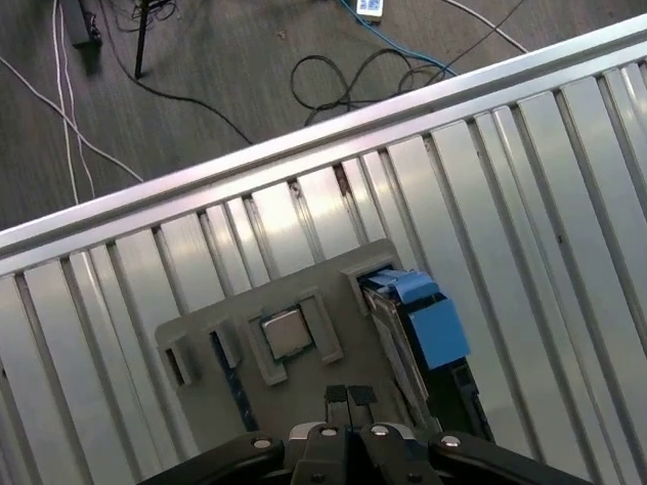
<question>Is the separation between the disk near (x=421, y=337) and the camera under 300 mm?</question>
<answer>yes</answer>
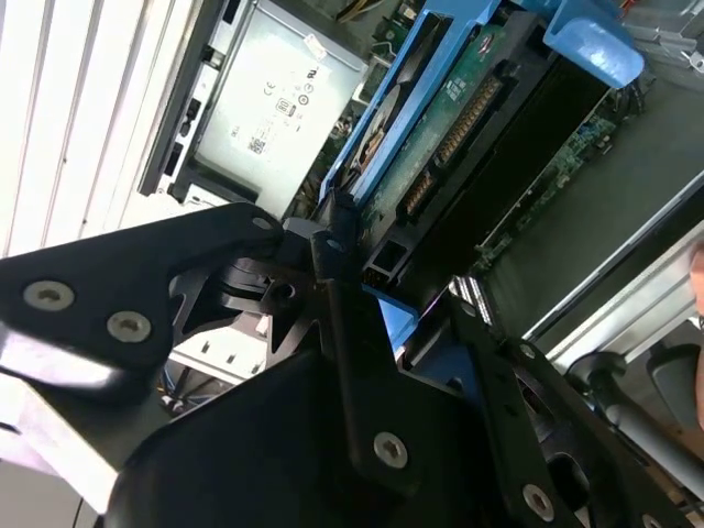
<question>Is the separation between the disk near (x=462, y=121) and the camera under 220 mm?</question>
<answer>yes</answer>
